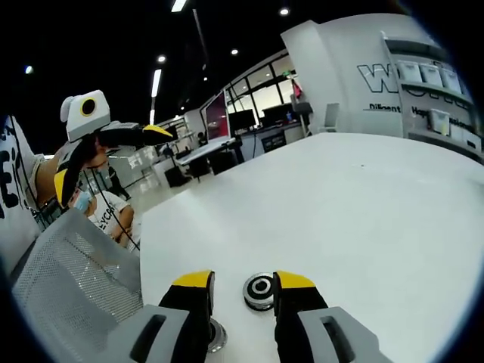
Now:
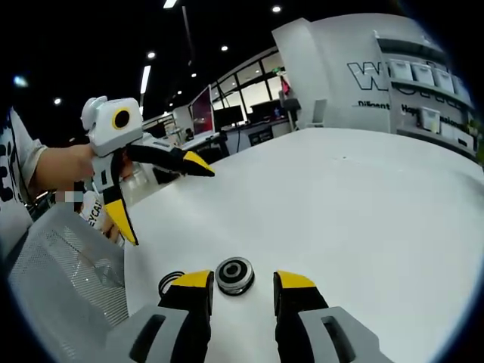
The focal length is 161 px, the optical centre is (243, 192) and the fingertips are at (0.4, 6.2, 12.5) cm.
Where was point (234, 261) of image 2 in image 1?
[262, 277]
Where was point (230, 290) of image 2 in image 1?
[258, 305]
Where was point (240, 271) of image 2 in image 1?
[269, 288]
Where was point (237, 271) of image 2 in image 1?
[267, 288]
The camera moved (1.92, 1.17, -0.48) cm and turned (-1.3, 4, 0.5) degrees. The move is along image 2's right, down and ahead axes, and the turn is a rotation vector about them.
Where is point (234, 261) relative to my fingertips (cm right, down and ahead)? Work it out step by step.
In image 1: (262, 277)
Lens distortion: too large to triangulate
Depth by eye ~ 16.9 cm
Right of the camera ~ -1.1 cm
Down from the camera ~ 7.7 cm
Offset = (right, down, depth) - fingertips = (-1.1, 7.7, 16.9) - (0.4, 6.2, 12.5) = (-1.5, 1.5, 4.4) cm
Would closing now pinch that exact spot? no
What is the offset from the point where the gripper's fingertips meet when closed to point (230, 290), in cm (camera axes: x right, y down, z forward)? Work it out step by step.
In image 1: (258, 305)
Lens distortion: too large to triangulate
Depth by eye ~ 14.4 cm
Right of the camera ~ -1.4 cm
Down from the camera ~ 10.1 cm
Offset = (right, down, depth) - fingertips = (-1.4, 10.1, 14.4) - (0.4, 6.2, 12.5) = (-1.8, 3.9, 1.9) cm
Would closing now pinch that exact spot? no
